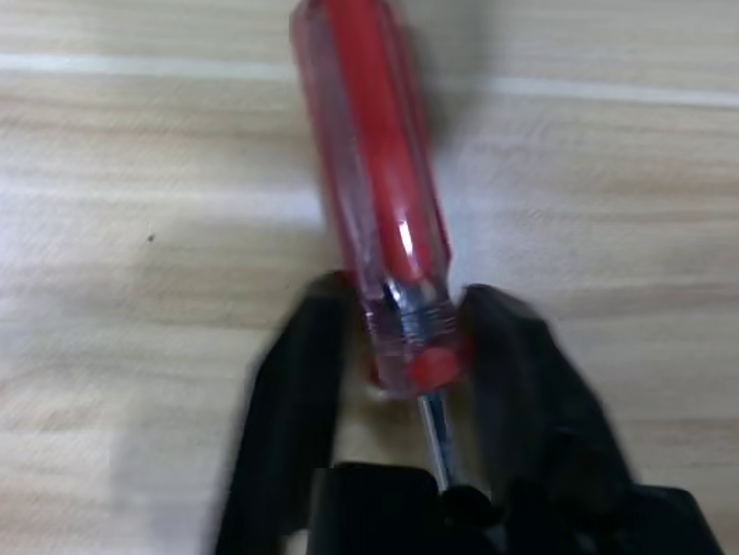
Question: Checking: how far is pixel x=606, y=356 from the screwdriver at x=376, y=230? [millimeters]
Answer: 70

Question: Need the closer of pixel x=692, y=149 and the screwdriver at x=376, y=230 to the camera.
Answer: screwdriver at x=376, y=230

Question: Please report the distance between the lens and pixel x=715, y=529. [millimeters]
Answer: 135

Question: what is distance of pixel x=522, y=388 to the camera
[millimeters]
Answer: 89

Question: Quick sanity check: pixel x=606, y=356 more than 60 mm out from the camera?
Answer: yep

